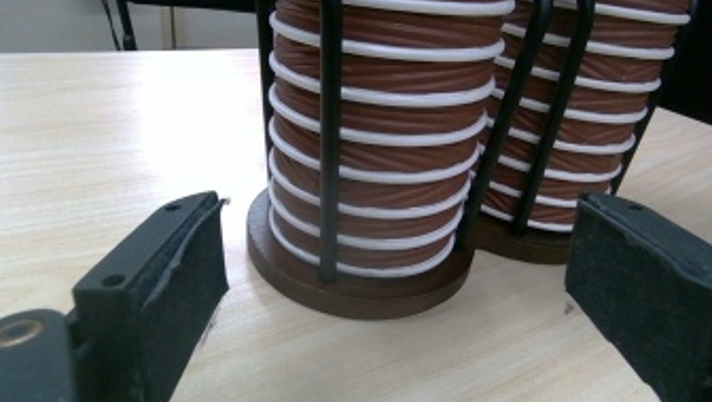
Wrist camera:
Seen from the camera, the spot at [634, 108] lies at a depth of 203 millimeters.
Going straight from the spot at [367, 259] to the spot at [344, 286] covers 14 millimeters.
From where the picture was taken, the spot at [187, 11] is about 1474 millimeters away.
